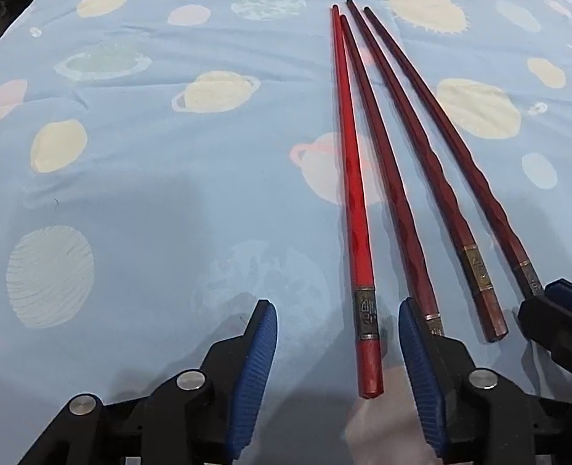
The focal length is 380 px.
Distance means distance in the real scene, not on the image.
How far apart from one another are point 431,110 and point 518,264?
9.3cm

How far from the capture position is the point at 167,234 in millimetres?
147

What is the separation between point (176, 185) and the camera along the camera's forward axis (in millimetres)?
158

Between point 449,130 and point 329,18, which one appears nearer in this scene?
point 449,130

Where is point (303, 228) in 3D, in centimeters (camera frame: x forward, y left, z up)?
(15.0, -0.7, 0.2)

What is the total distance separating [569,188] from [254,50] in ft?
0.65

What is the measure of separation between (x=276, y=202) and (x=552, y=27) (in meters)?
0.32

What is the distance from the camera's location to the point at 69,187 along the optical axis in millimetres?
156

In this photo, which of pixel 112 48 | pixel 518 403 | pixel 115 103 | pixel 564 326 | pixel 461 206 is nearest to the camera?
pixel 518 403

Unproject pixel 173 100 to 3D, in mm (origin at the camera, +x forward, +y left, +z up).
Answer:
(182, 59, 67)

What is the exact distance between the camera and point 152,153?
0.542ft

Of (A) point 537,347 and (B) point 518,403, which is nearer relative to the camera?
(B) point 518,403

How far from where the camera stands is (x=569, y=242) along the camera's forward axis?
147 millimetres

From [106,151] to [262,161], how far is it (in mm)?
77

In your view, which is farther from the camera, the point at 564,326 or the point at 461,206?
the point at 461,206

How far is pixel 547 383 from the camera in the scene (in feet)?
0.39

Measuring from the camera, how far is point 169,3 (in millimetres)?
230

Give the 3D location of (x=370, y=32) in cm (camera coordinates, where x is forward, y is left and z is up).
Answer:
(21.3, -5.1, 12.7)

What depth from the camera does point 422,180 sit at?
0.16 meters

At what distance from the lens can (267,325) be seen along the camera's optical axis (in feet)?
0.38

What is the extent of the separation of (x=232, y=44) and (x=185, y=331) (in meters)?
0.17

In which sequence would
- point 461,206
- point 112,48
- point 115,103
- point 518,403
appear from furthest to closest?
point 112,48 → point 115,103 → point 461,206 → point 518,403

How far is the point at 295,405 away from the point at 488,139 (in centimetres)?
16.0
